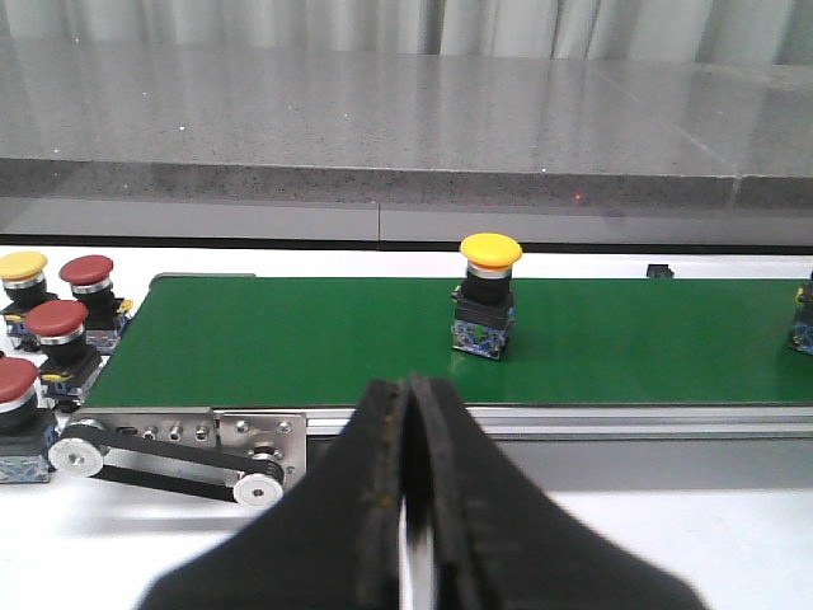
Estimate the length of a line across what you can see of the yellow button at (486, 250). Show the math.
True span ≈ 3.6 cm
Edges: (461, 250), (521, 250)
Span in the image = 521 - 461 = 60 px
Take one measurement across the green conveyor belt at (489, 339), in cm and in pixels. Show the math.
True span ≈ 44.8 cm
Edges: (122, 341), (785, 338)
Span in the image = √((785 - 122)² + (341 - 338)²) = 663 px
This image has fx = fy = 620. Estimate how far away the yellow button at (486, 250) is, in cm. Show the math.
Depth = focal length × true span / span in the image = 620 × 3.6 / 60 = 37.2 cm
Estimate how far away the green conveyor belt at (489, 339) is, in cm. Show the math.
Depth = focal length × true span / span in the image = 620 × 44.8 / 663 = 41.9 cm
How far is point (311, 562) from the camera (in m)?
0.061
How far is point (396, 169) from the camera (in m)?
0.630
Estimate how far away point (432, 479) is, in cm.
8.5
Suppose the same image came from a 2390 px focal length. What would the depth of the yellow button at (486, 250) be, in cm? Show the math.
Depth = focal length × true span / span in the image = 2390 × 3.6 / 60 = 143.4 cm
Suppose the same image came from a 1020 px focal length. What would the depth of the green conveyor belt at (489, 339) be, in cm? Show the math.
Depth = focal length × true span / span in the image = 1020 × 44.8 / 663 = 68.9 cm
